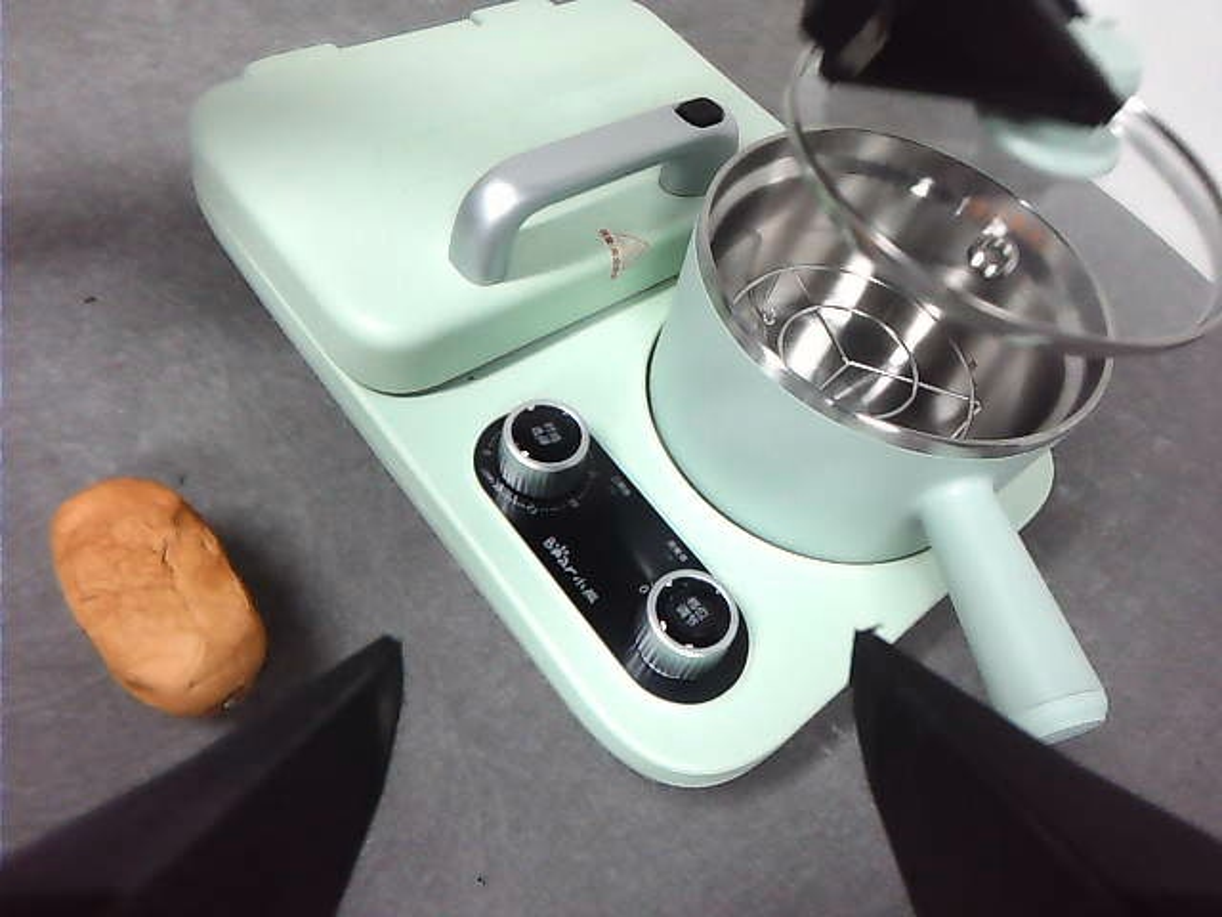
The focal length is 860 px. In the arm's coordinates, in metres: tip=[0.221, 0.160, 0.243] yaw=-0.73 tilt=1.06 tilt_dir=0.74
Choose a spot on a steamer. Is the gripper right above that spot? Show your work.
Steamer: pixel (800, 447)
Going straight down, the gripper lands: below the image
Error right in the image ~ 0.077 m
Error up in the image ~ 0.131 m
Image right, in the arm's axes = (cos(yaw), sin(yaw)) = (cos(-0.73), sin(-0.73)) = (0.745, -0.667)
Image up, in the arm's axes = (-sin(yaw), cos(yaw)) = (0.667, 0.745)
Move = error right * image right + error up * image up = 0.077 * (0.745, -0.667) + 0.131 * (0.667, 0.745) = (0.145, 0.046) m
Goal = tip + move = (0.221, 0.160) + (0.145, 0.046) = (0.366, 0.206) m
Length of the move = sqrt(0.145**2 + 0.046**2) = 0.152 m
Lined up (within 0.02 m)? 0.152 >= 0.02, so no
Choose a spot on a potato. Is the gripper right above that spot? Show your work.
Potato: pixel (155, 591)
Going straight down, the gripper lands: below the image
Error right in the image ~ -0.130 m
Error up in the image ~ 0.091 m
Image right, in the arm's axes = (cos(yaw), sin(yaw)) = (cos(-0.73), sin(-0.73)) = (0.745, -0.667)
Image up, in the arm's axes = (-sin(yaw), cos(yaw)) = (0.667, 0.745)
Move = error right * image right + error up * image up = -0.130 * (0.745, -0.667) + 0.091 * (0.667, 0.745) = (-0.036, 0.155) m
Goal = tip + move = (0.221, 0.160) + (-0.036, 0.155) = (0.185, 0.315) m
Length of the move = sqrt((-0.036)**2 + 0.155**2) = 0.159 m
Lined up (within 0.02 m)? 0.159 >= 0.02, so no
